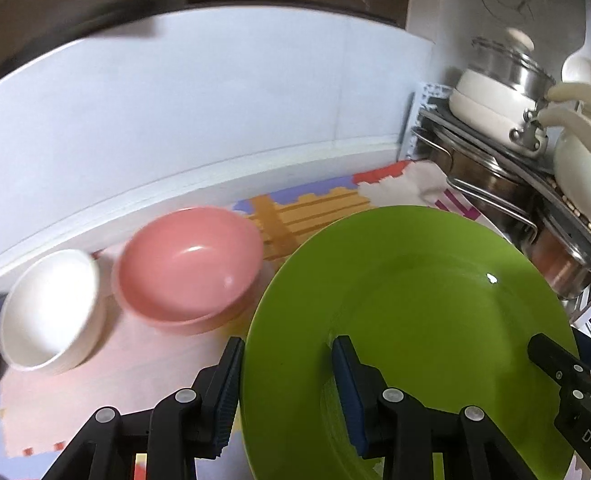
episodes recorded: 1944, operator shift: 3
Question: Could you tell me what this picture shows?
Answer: Black gripper fingers are at a large green plate above a colorful patterned surface, with a pink bowl and a white bowl to the left and a rack of pots and pans at the upper right.

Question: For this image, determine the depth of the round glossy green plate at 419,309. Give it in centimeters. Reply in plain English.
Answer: Relative to the camera, the round glossy green plate at 419,309 sits at a depth of 14.2 cm.

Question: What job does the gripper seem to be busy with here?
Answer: Handling dishes

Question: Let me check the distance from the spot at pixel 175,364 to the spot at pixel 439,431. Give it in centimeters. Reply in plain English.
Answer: The distance separating the spot at pixel 175,364 and the spot at pixel 439,431 is roughly 19.9 cm.

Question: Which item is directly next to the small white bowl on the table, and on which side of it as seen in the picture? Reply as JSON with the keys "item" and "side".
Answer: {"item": "pink bowl", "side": "right"}

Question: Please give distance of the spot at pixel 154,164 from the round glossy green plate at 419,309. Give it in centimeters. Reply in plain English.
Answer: The real-world distance between the spot at pixel 154,164 and the round glossy green plate at 419,309 is approximately 28.0 cm.

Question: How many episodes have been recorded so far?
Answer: So far, 1944 episodes have been recorded.

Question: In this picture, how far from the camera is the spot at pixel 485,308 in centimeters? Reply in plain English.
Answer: The camera sees the spot at pixel 485,308 at a depth of 14.3 cm.

